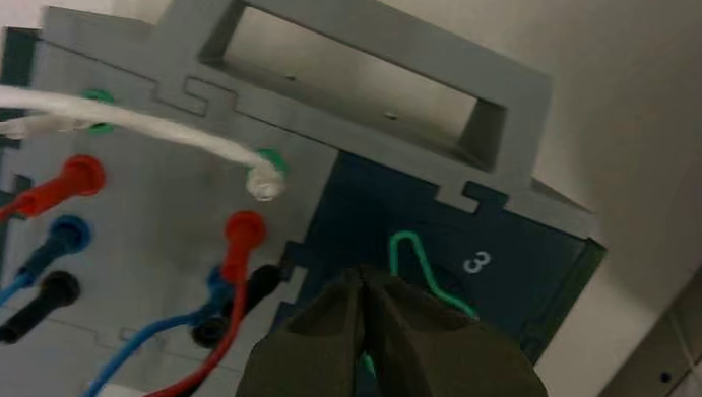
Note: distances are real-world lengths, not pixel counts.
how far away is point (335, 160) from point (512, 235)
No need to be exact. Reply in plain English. Taking depth into account, point (512, 235) and point (335, 160) are 7 centimetres apart.
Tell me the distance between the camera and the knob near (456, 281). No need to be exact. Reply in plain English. Seen from the camera, the knob near (456, 281) lies at a depth of 16 centimetres.
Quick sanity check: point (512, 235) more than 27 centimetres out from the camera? nope
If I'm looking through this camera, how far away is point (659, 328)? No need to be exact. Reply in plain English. The camera is separated from point (659, 328) by 42 centimetres.
